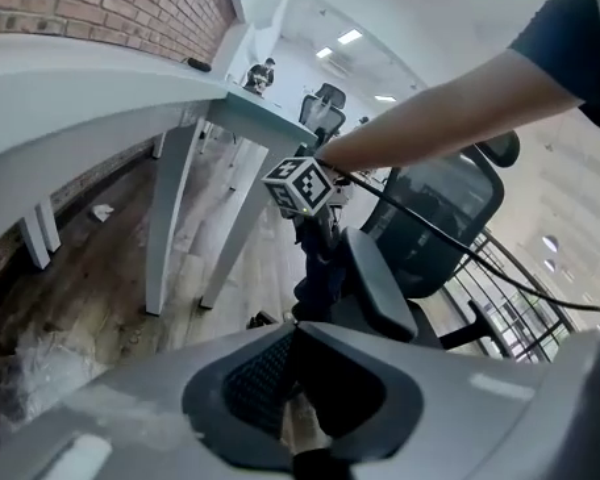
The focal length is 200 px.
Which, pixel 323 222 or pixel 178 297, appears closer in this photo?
pixel 323 222

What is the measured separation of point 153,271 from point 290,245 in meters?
1.01

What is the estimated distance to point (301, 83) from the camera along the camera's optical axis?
13.923ft

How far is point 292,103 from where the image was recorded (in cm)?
445.1

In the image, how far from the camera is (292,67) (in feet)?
13.12

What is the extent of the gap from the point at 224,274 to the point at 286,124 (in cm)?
50.5

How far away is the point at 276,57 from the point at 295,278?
5.51m

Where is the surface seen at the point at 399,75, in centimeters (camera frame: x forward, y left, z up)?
(354.8, -240.1, 382.0)

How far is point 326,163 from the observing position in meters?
0.31

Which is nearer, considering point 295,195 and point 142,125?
point 142,125

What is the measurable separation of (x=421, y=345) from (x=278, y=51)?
19.754ft

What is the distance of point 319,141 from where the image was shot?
2.01 m

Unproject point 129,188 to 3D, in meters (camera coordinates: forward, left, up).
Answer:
(0.950, 1.034, 0.297)

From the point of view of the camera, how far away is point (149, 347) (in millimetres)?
529

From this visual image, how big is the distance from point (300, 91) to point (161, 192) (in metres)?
5.49

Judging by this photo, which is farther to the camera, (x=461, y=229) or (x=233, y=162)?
(x=233, y=162)

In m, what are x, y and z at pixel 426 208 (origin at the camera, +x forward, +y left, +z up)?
(0.545, -0.385, 0.091)

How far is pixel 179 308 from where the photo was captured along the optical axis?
695 mm

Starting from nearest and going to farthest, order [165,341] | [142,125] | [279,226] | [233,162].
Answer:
[142,125] → [165,341] → [279,226] → [233,162]

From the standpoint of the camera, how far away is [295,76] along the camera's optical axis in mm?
4135

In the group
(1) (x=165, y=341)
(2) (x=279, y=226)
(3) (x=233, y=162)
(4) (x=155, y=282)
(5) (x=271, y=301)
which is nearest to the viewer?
(4) (x=155, y=282)

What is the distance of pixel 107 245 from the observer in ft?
2.18

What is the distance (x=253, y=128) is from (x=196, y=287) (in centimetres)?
72.2
